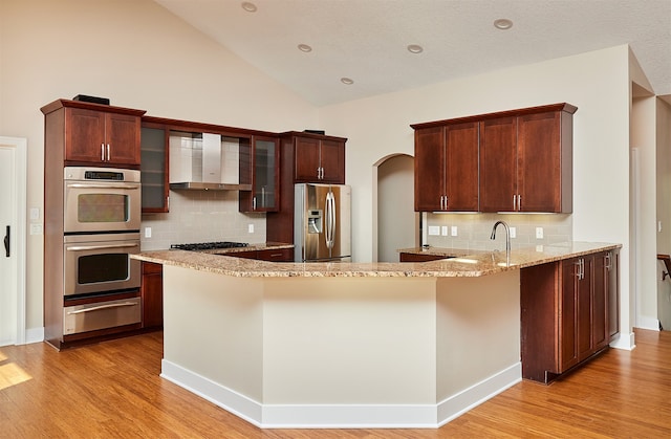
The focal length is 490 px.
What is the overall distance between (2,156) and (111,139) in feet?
3.28

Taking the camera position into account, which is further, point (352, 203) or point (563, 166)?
point (352, 203)

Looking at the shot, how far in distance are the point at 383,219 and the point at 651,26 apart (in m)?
4.82

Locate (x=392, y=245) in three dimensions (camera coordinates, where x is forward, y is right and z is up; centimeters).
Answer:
(819, 95, -44)

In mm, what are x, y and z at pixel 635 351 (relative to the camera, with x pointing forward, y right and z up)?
(4512, 2751, -1210)

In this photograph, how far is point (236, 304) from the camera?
122 inches

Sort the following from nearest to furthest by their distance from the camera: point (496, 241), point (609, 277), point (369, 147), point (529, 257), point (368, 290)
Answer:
point (368, 290) < point (529, 257) < point (609, 277) < point (496, 241) < point (369, 147)

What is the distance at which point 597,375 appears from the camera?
12.7 feet

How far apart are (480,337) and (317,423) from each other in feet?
3.99

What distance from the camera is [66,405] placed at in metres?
3.24

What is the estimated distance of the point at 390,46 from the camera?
5.30m

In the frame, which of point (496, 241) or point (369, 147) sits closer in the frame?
point (496, 241)

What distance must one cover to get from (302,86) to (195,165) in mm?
1971

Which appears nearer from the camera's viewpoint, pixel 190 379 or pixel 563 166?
pixel 190 379

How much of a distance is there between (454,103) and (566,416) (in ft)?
12.4

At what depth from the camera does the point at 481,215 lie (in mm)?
5547

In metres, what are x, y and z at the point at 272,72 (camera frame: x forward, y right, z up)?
(6.69, -0.86, 1.99)

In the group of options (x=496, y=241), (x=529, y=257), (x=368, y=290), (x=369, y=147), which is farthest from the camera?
(x=369, y=147)

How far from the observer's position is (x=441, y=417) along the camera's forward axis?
116 inches

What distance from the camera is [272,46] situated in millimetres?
5926

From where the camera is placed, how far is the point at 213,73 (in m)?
6.24

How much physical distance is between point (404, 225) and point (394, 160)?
3.54 feet

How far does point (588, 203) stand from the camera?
4.80m
